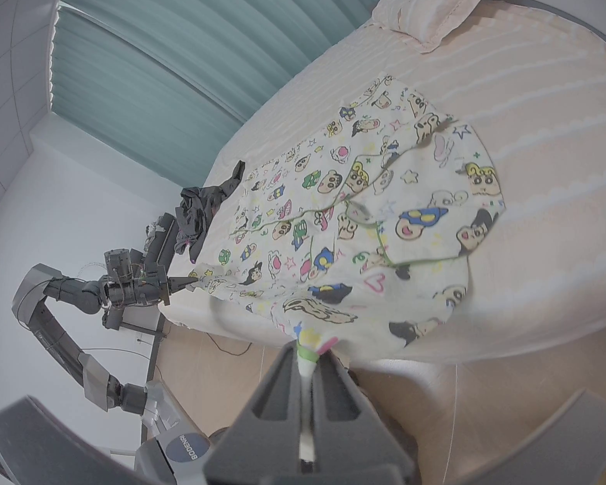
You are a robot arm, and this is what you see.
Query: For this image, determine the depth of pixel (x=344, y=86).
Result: 48.9 cm
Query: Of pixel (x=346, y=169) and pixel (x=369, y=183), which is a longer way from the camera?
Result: pixel (x=346, y=169)
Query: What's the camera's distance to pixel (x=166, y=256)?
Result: 228.9 cm
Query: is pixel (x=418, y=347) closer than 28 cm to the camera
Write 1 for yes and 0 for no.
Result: 1
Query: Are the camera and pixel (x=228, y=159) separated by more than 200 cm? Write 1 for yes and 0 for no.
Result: 0
